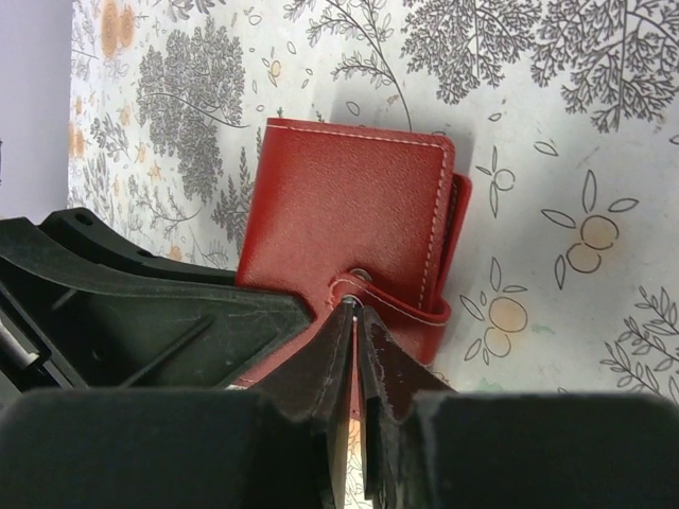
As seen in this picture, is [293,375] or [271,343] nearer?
[293,375]

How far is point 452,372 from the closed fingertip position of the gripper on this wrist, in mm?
41

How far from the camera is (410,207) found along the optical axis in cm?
14.5

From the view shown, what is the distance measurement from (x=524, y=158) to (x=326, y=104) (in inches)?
3.67

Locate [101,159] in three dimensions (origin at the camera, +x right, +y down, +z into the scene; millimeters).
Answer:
(-218, -87, 427)

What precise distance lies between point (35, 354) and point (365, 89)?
0.507ft

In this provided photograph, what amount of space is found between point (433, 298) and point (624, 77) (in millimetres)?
80

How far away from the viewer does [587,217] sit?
0.121 meters

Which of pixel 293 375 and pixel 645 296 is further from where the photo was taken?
pixel 645 296

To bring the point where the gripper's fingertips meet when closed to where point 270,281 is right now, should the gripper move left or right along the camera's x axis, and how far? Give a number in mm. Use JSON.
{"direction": "left", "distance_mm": 30}

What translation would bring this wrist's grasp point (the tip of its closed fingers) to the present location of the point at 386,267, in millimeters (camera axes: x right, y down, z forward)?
(11, -16, 2)

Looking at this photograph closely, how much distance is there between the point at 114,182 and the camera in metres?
0.405

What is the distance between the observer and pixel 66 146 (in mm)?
545

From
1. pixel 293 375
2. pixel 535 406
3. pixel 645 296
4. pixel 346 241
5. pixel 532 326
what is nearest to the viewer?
pixel 535 406

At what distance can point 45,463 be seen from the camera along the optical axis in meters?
0.031

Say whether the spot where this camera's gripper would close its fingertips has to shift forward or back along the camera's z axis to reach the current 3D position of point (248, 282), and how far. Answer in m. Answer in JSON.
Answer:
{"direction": "forward", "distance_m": 0.025}

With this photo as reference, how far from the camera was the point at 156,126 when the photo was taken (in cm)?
32.8

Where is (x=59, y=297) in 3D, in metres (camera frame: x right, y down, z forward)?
(-0.102, 0.016, 0.170)

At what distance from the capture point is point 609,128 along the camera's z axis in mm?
115

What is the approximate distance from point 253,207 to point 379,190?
0.050 m

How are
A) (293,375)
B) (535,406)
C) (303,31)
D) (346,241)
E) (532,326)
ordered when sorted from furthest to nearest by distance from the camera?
(303,31), (346,241), (532,326), (293,375), (535,406)

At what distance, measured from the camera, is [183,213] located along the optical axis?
30.7 centimetres

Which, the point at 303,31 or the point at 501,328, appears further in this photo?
the point at 303,31

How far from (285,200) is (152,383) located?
8.6 cm

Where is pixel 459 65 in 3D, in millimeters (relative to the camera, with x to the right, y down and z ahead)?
(39, -61, 146)

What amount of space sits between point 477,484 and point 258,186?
0.149 m

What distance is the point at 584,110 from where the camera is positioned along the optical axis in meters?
0.119
